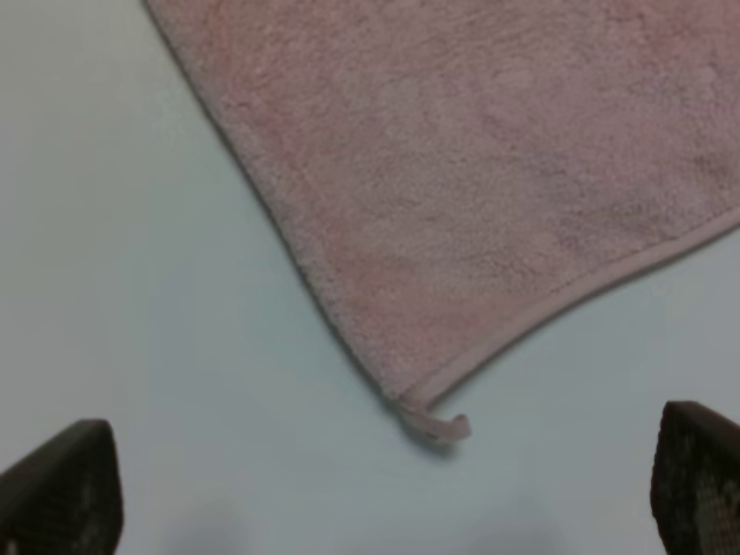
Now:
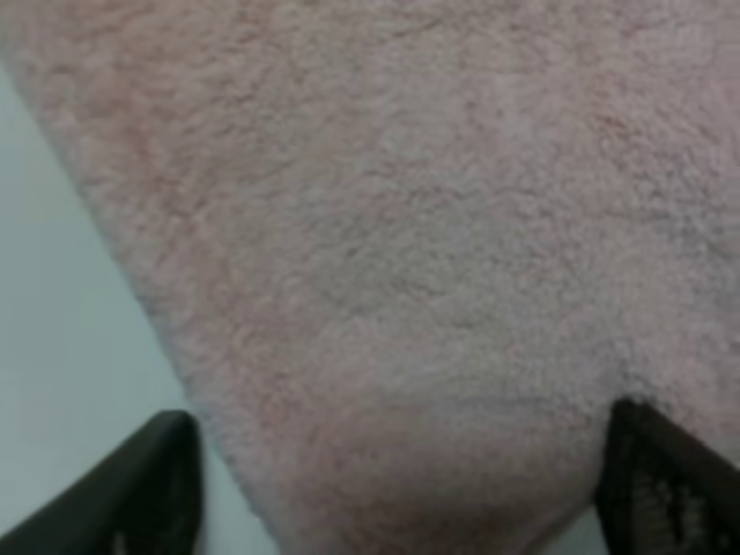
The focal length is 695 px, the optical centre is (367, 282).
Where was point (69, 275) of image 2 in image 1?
[236, 207]
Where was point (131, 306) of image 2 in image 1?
[266, 222]
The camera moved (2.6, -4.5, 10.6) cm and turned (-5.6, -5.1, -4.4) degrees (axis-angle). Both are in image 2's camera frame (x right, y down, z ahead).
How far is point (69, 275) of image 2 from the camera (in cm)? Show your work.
Same point in image 1: (236, 207)
Lens distortion: small
Without the rotation = (236, 207) rotated by (5.6, 5.1, 4.4) degrees = (306, 131)
Shift in x = 306 - 69 = 237 px
Pixels from centre = 306 - 367 = -61 px
Depth = (focal length * move right - pixels from centre * move ahead) / shift = (695 * 2.6 - (-61) * 10.6) / 237 = (1807 - (-646.6)) / 237 = 2453.6 / 237 = 10.4 cm
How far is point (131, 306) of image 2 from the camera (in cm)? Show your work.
Same point in image 1: (266, 222)
Lens distortion: small
Without the rotation = (266, 222) rotated by (5.6, 5.1, 4.4) degrees = (335, 148)
Shift in x = 335 - 131 = 204 px
Pixels from centre = 335 - 367 = -32 px
Depth = (focal length * move right - pixels from centre * move ahead) / shift = (695 * 2.6 - (-32) * 10.6) / 204 = (1807 - (-339.2)) / 204 = 2146.2 / 204 = 10.5 cm
